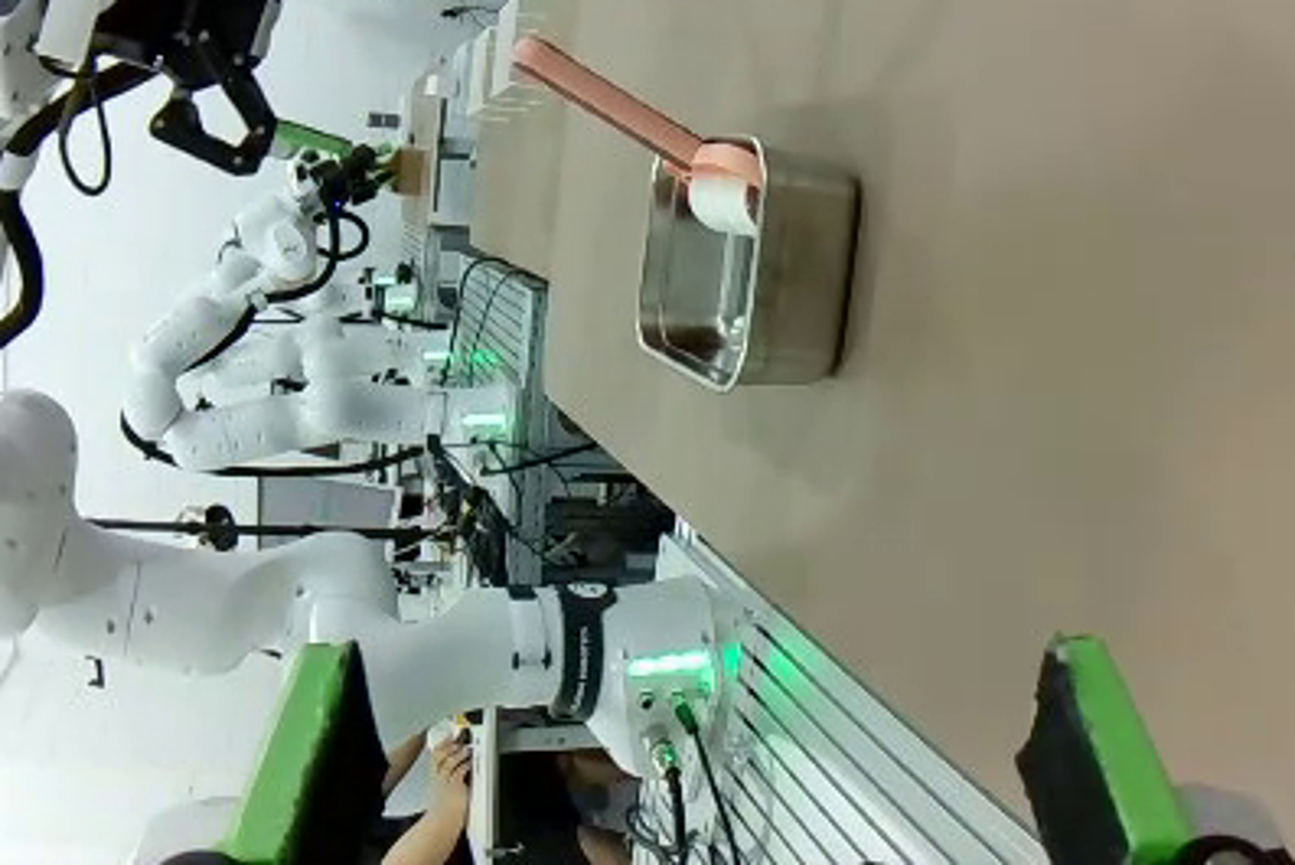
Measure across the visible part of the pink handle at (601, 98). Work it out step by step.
True span ≈ 11.0 cm
Endpoints: (516, 43), (694, 158)
Span in the image = √((694 - 516)² + (158 - 43)²) = 212 px
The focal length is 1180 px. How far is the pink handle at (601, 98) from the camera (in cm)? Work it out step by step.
Depth = focal length · true span / span in the image = 1180 · 11.0 / 212 = 61.2 cm
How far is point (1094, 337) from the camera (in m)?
0.406
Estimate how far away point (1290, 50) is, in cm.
32.2
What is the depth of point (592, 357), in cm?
103.3
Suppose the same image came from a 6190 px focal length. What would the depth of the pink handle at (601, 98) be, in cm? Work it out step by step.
Depth = focal length · true span / span in the image = 6190 · 11.0 / 212 = 321.2 cm
